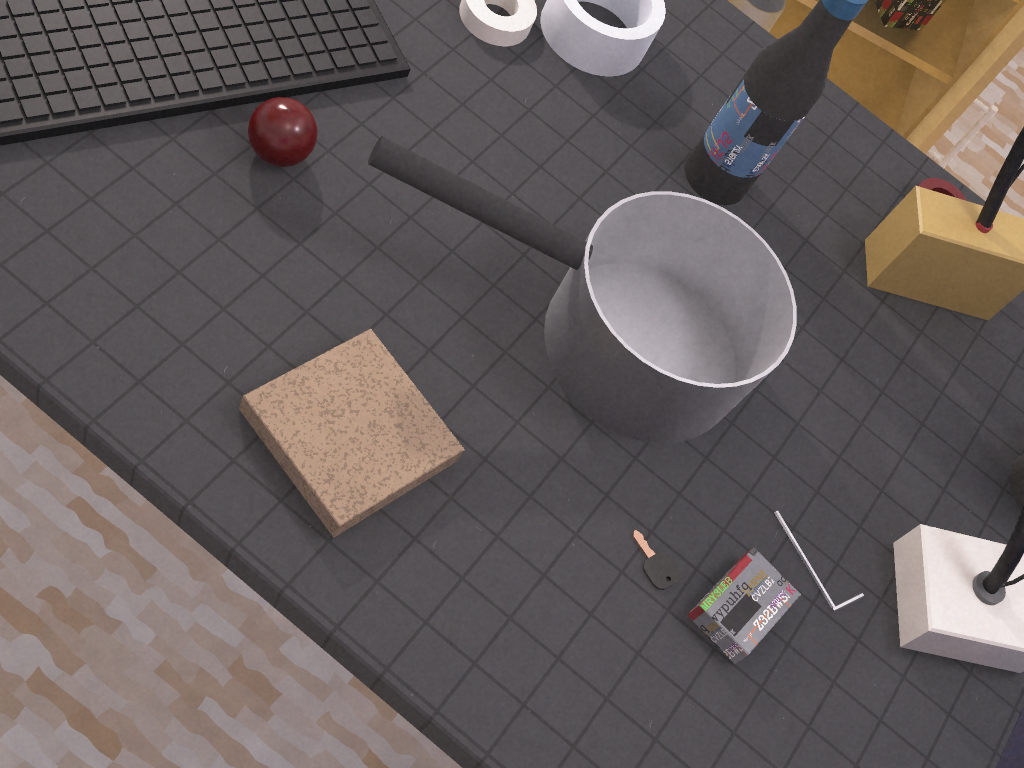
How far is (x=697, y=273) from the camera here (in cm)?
108.9

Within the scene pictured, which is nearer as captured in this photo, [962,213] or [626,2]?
[962,213]

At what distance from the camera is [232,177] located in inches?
40.13

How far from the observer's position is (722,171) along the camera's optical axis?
113.2 centimetres

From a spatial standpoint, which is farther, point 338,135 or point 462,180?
point 338,135

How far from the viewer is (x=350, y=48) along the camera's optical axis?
110.1 cm

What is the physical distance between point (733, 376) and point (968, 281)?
9.59 inches

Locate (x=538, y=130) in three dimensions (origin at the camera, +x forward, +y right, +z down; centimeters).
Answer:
(114.1, 2.3, -21.6)

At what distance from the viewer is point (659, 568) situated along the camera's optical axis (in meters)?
0.968

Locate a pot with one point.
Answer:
[651,294]

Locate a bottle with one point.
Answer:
[768,105]

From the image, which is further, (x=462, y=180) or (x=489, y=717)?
(x=462, y=180)

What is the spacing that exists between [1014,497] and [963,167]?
58.95 inches

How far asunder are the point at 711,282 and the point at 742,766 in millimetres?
383

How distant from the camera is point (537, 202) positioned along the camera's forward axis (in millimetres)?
1102

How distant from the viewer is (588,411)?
3.324ft

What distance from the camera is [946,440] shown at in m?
1.117

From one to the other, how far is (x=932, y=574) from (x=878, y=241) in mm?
320

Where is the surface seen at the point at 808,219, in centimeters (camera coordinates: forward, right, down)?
(119.1, 26.3, -14.6)
